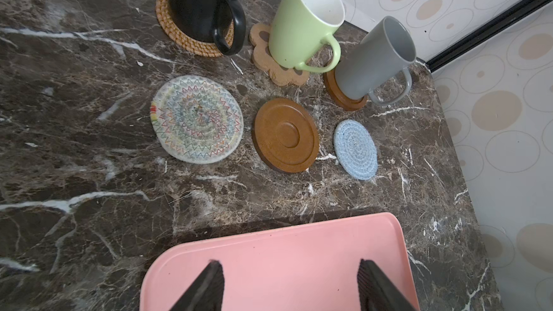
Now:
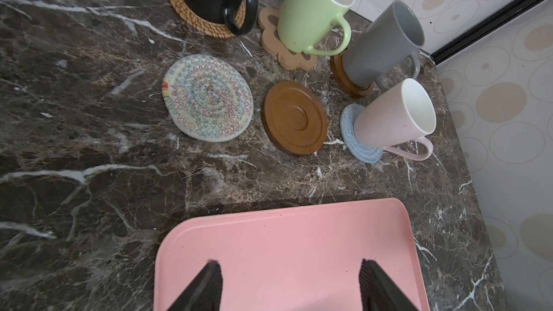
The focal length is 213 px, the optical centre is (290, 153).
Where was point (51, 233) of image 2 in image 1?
[34, 266]
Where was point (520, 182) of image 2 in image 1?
[516, 191]
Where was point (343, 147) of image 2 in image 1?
[335, 161]
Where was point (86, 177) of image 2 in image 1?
[71, 206]
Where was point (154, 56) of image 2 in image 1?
[143, 79]
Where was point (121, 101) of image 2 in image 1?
[108, 127]
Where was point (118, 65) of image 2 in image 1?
[106, 90]
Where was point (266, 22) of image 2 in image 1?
[258, 38]
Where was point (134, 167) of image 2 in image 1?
[121, 194]
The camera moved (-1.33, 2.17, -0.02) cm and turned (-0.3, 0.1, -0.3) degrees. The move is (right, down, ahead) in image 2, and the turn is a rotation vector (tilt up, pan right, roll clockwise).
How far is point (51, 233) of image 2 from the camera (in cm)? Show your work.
Match in image 1: (34, 266)
Lens distortion: small, but non-square pixels can throw off triangulation
Depth by eye ≈ 16.7 cm
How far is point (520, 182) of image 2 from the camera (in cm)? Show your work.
Match in image 1: (516, 191)
Lens distortion: small
Corrected for the turn = (516, 191) rotated by (0.3, -0.1, 0.3) degrees = (515, 191)
Parallax in y = 191 - 182 = 9 px, too small to triangulate
Depth by eye ≈ 55.4 cm
